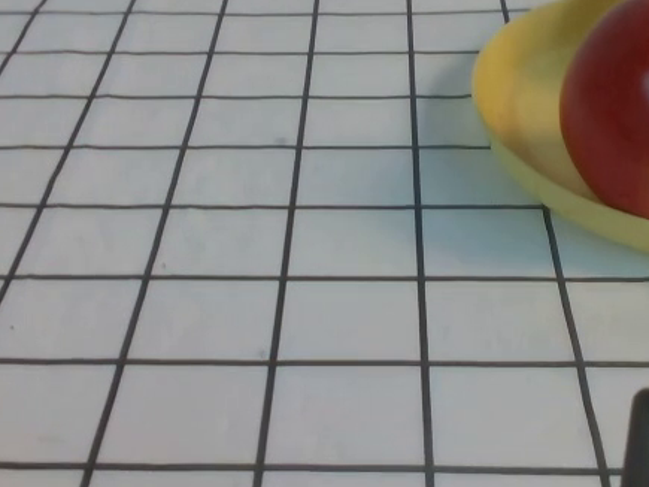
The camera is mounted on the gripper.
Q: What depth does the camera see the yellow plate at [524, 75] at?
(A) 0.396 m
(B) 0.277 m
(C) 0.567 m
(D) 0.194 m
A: (A)
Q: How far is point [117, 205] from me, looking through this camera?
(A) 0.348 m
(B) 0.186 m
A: (A)
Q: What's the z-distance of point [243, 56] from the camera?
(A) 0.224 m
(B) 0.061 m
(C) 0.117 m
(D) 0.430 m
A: (D)
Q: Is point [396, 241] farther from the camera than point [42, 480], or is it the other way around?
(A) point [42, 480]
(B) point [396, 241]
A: (B)
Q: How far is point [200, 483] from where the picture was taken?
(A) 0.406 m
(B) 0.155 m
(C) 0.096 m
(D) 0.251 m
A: (D)
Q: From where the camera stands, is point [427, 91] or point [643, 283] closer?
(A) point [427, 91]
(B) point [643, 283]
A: (B)
